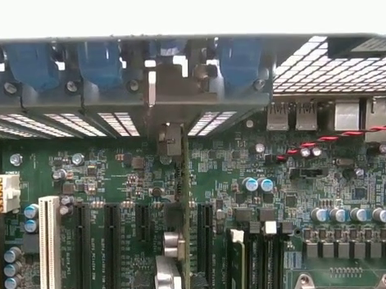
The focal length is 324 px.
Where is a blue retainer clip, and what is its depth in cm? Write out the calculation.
Location: (97, 61)
Edge pixels: (79, 67), (120, 63)
Apparent span = √((120 - 79)² + (67 - 63)²) = 41 px
Actual span ≈ 1.2 cm
Depth = focal length × actual span / apparent span = 324 × 1.2 / 41 = 9.5 cm
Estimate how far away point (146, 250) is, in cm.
21.7
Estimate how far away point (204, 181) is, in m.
0.214
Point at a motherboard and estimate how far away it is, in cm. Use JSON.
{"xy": [351, 188], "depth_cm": 21.3}
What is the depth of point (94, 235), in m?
0.217
